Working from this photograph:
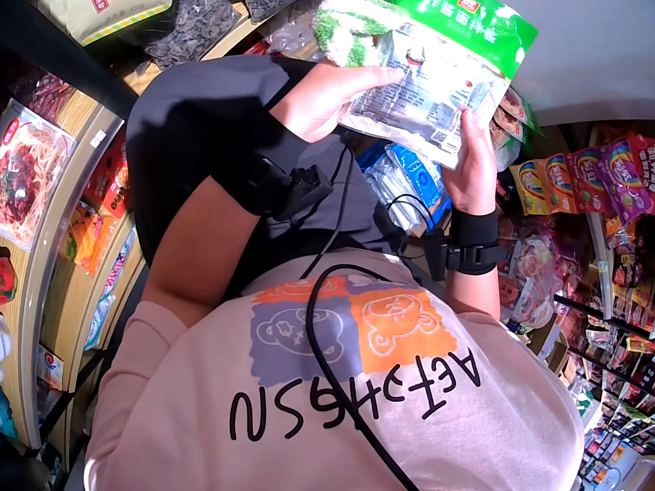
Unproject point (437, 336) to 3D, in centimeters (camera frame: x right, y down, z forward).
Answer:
(8.5, 7.0, 19.0)

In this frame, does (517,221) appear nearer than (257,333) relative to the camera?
No

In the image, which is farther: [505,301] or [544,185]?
[505,301]

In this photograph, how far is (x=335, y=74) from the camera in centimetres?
19.6

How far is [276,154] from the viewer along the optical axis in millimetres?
235

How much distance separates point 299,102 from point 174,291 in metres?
0.22

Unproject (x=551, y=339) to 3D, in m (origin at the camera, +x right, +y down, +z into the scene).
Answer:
(1.543, 0.640, 1.312)

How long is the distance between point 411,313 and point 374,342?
0.04 meters

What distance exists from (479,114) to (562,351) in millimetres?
2466

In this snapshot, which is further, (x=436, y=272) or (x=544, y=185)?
(x=544, y=185)

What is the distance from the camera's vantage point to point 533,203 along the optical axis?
627 millimetres

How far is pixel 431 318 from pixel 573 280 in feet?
4.95

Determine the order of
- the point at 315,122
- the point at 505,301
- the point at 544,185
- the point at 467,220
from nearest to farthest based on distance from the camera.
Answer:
the point at 315,122, the point at 467,220, the point at 544,185, the point at 505,301

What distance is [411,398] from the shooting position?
15.8 cm

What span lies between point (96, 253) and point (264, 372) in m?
0.55

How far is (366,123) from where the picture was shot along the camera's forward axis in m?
0.25

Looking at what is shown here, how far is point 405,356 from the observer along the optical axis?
0.593ft

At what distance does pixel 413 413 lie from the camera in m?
0.15

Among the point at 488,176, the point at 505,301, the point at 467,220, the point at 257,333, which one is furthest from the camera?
the point at 505,301

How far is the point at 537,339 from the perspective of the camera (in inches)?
48.49

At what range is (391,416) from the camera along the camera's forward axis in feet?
0.50

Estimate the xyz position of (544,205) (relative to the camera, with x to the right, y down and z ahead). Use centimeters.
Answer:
(62.9, -12.0, 59.7)

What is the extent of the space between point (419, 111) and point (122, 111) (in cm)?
34.1
